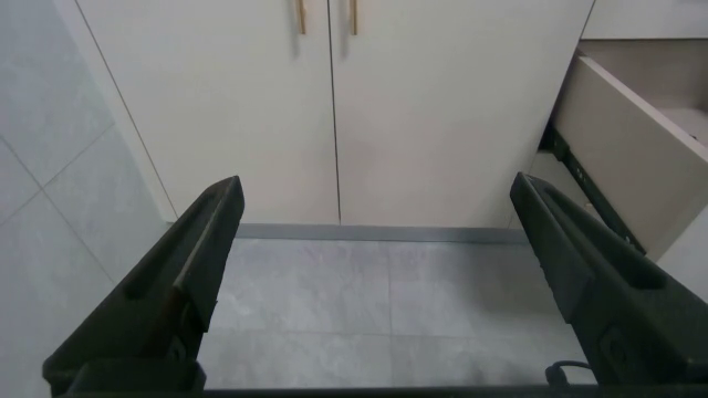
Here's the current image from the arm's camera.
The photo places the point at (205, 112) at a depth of 64.6 cm.
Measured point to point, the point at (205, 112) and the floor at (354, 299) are 49.3 cm apart.
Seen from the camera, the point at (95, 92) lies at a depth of 61.6 cm.
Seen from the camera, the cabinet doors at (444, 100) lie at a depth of 61.5 cm.
